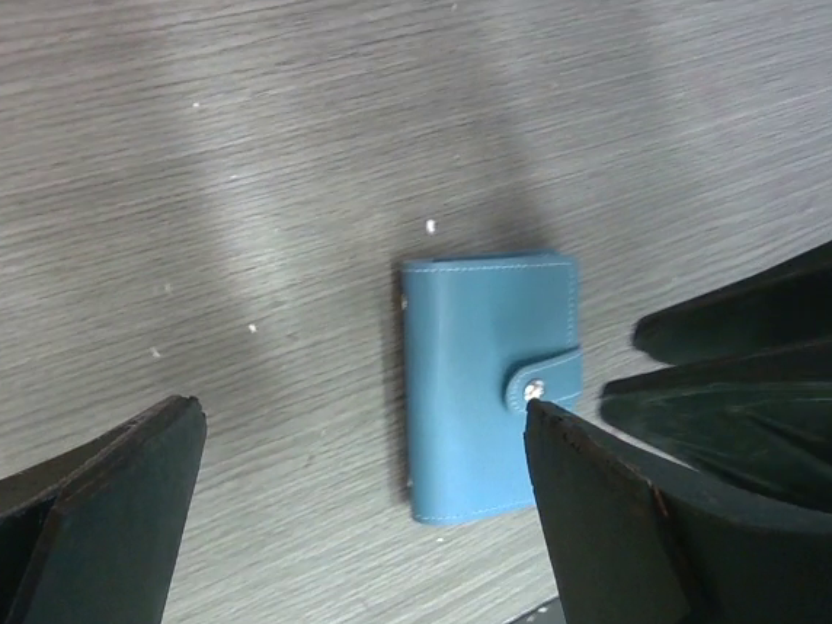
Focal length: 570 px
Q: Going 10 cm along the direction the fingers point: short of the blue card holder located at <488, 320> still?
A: No.
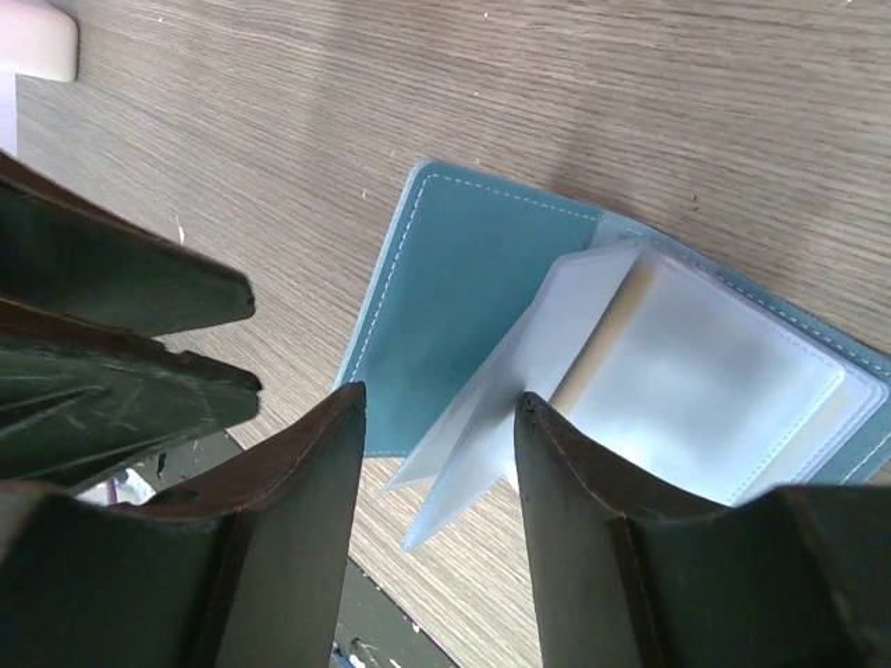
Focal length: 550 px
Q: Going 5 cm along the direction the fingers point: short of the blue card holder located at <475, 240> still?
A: No.
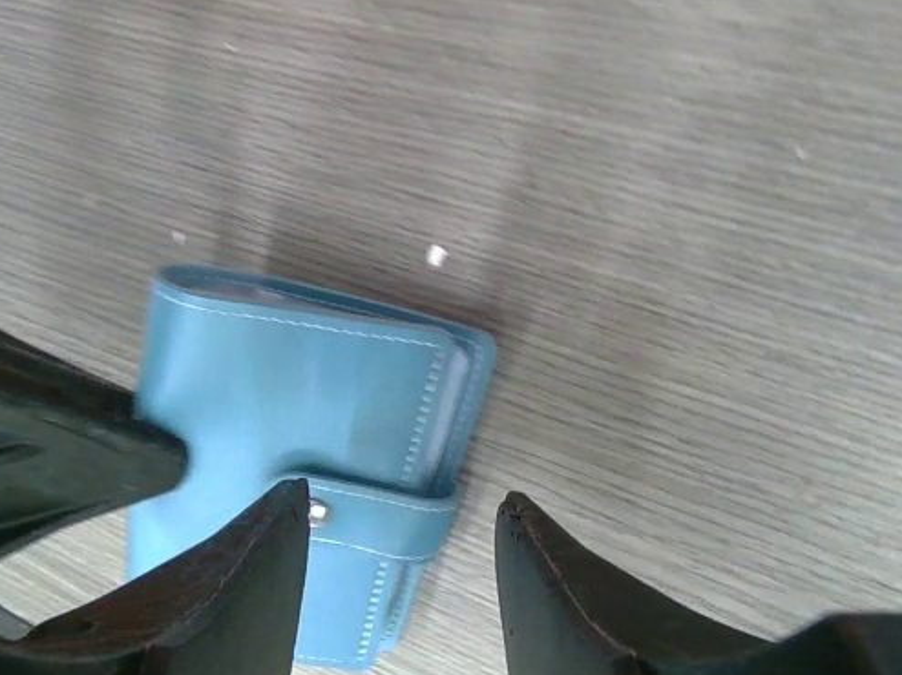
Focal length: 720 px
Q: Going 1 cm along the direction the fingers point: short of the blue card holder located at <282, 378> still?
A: Yes.
